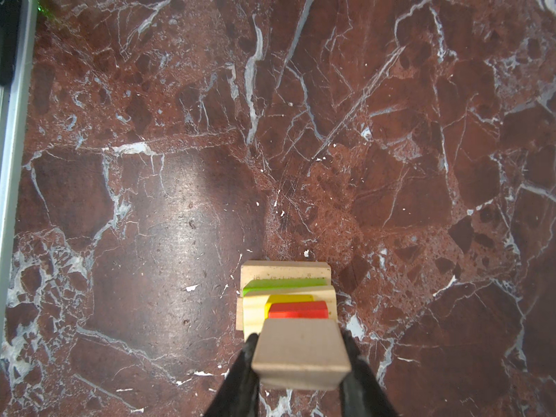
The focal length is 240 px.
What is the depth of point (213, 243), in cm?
22.7
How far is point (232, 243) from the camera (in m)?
0.23
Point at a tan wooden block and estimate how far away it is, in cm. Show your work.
Position in the image: (299, 359)
Edge pixels: (254, 353), (347, 355)
Size in the image = sqrt((347 - 254)^2 + (355 - 353)^2) = 93 px
Physical size: about 3.0 cm
Depth = focal length * physical size / size in the image = 240 * 3.0 / 93 = 7.7 cm
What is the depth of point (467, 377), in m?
0.21
